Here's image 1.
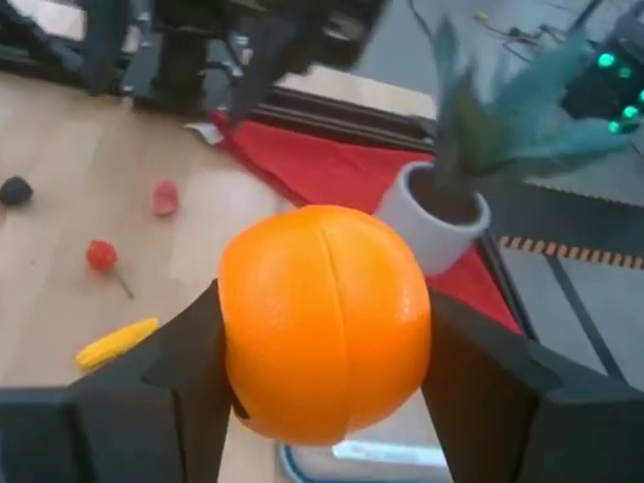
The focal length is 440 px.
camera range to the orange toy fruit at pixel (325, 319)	0.08 m
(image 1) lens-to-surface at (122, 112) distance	0.49 m
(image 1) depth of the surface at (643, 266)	2.14 m
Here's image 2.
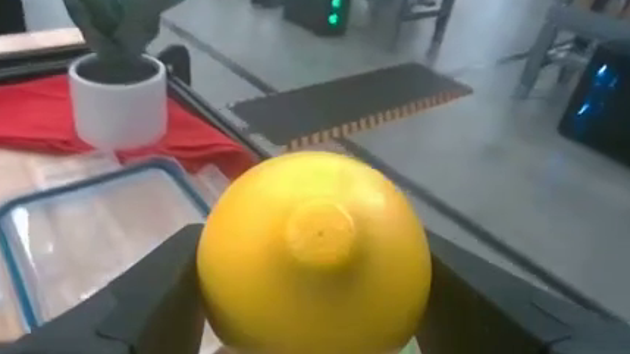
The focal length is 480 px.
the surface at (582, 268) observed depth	1.77 m
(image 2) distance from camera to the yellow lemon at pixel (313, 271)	0.08 m
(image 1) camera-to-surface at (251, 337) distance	0.08 m
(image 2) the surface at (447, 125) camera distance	2.52 m
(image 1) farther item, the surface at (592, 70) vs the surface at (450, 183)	the surface at (592, 70)
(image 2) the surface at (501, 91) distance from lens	2.98 m
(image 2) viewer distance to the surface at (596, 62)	2.43 m
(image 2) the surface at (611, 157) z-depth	2.47 m
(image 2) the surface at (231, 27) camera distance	3.27 m
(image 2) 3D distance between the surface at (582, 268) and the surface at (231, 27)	2.53 m
